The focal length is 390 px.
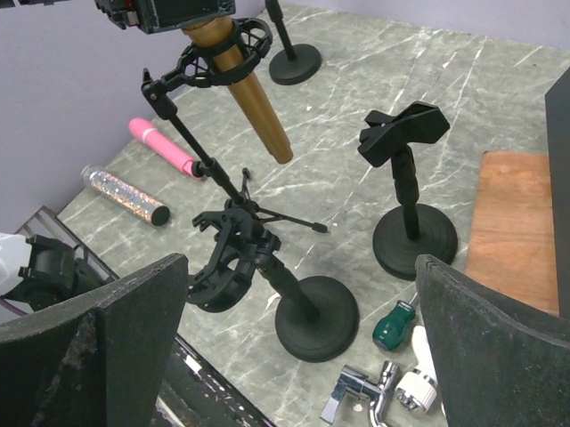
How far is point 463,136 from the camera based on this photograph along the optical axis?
22.32 inches

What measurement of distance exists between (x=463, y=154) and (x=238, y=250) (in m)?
0.375

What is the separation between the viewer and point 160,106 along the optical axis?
1.320 feet

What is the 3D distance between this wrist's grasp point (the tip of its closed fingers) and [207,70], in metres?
0.290

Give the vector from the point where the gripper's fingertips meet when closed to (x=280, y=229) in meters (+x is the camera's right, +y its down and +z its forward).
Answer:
(-0.012, 0.007, 0.444)

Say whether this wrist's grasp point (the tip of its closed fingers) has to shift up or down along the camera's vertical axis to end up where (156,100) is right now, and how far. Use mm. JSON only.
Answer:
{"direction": "up", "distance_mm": 131}

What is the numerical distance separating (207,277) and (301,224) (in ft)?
0.813

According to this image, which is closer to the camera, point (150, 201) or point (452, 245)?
point (452, 245)

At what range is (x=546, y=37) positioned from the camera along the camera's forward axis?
0.593m

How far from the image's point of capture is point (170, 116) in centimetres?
41.5

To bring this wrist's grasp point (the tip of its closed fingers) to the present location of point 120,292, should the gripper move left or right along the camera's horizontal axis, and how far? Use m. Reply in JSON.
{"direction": "left", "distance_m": 0.049}

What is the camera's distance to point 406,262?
1.575ft

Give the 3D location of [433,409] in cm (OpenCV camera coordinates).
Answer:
(16.0, 21.1, 40.3)

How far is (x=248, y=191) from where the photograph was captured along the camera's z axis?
2.073 ft

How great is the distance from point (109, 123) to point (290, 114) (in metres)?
0.394

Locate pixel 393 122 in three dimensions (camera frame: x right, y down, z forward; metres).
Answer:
(0.095, -0.080, 0.330)

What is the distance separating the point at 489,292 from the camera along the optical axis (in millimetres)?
97

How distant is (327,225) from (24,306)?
53.5cm

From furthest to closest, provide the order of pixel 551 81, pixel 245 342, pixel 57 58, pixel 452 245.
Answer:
1. pixel 57 58
2. pixel 551 81
3. pixel 245 342
4. pixel 452 245

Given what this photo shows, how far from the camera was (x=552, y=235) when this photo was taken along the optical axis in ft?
1.435

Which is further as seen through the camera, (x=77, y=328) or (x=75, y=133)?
(x=75, y=133)

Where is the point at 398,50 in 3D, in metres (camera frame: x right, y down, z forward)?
(0.215, -0.309, 0.712)

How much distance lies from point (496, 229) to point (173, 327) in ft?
1.473

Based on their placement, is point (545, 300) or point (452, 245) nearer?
point (545, 300)

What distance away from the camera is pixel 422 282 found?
133mm

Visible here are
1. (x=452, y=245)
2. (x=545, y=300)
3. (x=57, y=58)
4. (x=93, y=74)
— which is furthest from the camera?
(x=93, y=74)

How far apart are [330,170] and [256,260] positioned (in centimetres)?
30.5
